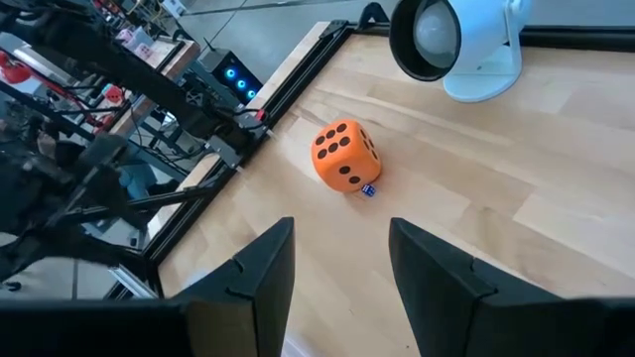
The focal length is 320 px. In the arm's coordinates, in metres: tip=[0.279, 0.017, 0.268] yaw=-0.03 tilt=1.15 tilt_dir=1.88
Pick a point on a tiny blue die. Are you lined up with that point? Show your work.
Tiny blue die: at (369, 190)
Going straight down, the gripper lands: below the picture
Error right in the picture ≈ -0.118 m
Error up in the picture ≈ 0.231 m
Picture right, in the arm's axes = (cos(yaw), sin(yaw)) = (cos(-0.03), sin(-0.03)) = (1.000, -0.030)
Picture up, in the arm's axes = (-sin(yaw), cos(yaw)) = (0.030, 1.000)
Move = error right * picture right + error up * picture up = -0.118 * (1.000, -0.030) + 0.231 * (0.030, 1.000) = (-0.111, 0.235) m
Goal = tip + move = (0.279, 0.017) + (-0.111, 0.235) = (0.168, 0.252) m
Distance to move = sqrt((-0.111)^2 + 0.235^2) = 0.260 m
Lined up (within 0.02 m)? 0.260 >= 0.02, so no
